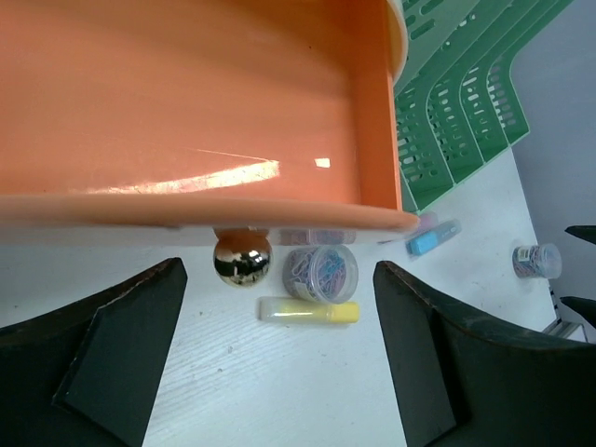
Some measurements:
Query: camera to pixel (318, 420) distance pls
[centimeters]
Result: 38.5 cm.
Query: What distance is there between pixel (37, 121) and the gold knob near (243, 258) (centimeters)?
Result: 8.9 cm.
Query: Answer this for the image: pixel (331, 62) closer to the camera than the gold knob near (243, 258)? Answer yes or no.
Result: No.
